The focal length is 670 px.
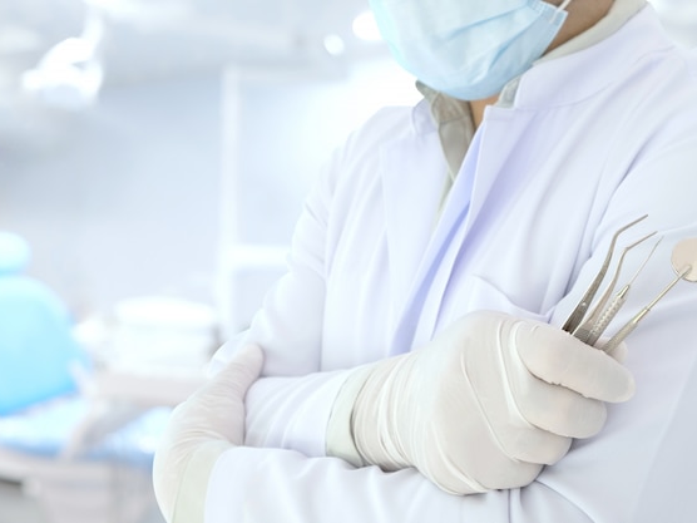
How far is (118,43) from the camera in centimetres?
303

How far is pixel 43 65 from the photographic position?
2673mm

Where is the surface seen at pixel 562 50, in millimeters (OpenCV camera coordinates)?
(195, -192, 618)

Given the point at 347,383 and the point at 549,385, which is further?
the point at 347,383

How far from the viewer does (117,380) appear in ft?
7.34

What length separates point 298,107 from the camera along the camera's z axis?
333 centimetres

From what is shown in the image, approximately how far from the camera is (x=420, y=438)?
43 cm

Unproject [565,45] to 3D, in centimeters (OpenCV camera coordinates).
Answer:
(20, -20, 62)

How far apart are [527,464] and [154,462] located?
1.07ft

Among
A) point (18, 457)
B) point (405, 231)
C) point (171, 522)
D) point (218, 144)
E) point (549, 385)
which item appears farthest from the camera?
point (218, 144)

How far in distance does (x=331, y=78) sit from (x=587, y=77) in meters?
2.61

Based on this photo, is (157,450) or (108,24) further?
(108,24)

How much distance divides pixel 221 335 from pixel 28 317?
36.3 inches

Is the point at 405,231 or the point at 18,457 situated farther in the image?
the point at 18,457

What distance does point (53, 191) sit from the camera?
381 centimetres

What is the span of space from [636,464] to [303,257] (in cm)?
45

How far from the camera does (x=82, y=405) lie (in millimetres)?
2810

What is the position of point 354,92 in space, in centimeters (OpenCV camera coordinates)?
(3, -81, 323)

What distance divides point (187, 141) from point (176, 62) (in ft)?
1.36

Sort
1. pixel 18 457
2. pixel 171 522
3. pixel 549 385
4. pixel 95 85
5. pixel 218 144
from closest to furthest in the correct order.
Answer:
pixel 549 385 → pixel 171 522 → pixel 18 457 → pixel 95 85 → pixel 218 144

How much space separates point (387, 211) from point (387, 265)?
0.18 ft

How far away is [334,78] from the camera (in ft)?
10.3

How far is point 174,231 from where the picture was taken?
11.7ft
